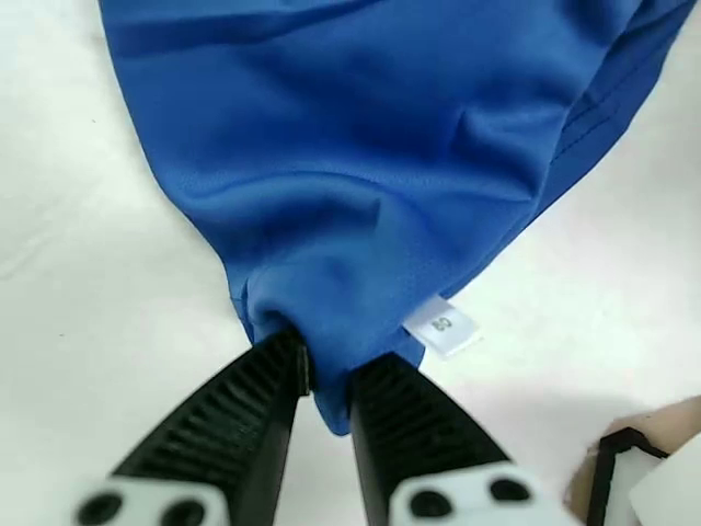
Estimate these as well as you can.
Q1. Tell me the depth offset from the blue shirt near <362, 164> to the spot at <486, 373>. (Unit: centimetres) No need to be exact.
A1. ~4 centimetres

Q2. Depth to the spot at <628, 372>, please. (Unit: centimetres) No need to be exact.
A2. ~21 centimetres

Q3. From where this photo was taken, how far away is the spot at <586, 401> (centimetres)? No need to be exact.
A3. ~21 centimetres

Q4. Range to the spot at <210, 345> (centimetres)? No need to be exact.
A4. ~21 centimetres

